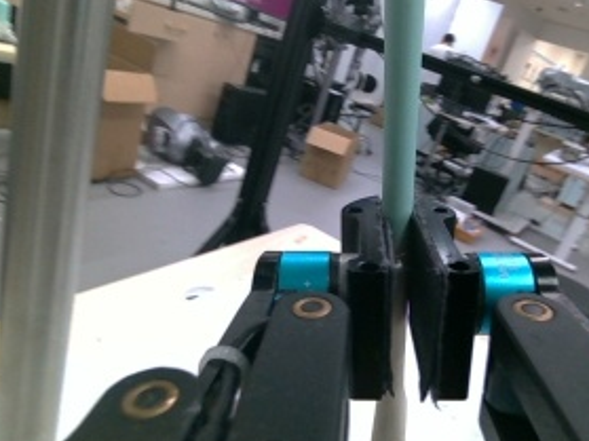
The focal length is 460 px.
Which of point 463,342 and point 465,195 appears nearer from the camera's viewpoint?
point 463,342

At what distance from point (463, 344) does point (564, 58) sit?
5.11 meters

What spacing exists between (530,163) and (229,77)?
2.31 m

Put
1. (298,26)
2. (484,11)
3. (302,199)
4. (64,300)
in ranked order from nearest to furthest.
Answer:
(64,300)
(298,26)
(302,199)
(484,11)

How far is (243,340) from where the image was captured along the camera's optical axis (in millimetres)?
72

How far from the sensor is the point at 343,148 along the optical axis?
3.02 m

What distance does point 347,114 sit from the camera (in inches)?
155.73

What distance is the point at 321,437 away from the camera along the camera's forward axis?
0.05m

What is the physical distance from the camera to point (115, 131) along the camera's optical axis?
7.142 feet

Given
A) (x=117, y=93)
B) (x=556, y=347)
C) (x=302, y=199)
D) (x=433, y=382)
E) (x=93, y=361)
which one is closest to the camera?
(x=556, y=347)

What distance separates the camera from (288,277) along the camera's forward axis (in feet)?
0.28

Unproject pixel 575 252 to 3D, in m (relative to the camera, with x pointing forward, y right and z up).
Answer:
(3.390, 2.221, -0.252)

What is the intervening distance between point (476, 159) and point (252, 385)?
13.382 ft

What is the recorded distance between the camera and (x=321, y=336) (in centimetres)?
6.5

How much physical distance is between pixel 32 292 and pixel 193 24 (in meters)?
3.04

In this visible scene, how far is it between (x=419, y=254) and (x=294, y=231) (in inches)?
29.01

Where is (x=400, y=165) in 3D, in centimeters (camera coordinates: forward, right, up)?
(9.2, 2.2, 1.1)

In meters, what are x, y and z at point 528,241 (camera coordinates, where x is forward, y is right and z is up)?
(3.267, 1.761, -0.159)

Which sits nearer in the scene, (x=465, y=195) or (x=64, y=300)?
(x=64, y=300)

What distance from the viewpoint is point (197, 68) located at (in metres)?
3.06

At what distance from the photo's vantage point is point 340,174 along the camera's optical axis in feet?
10.22

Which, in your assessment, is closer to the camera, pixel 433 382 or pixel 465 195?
pixel 433 382
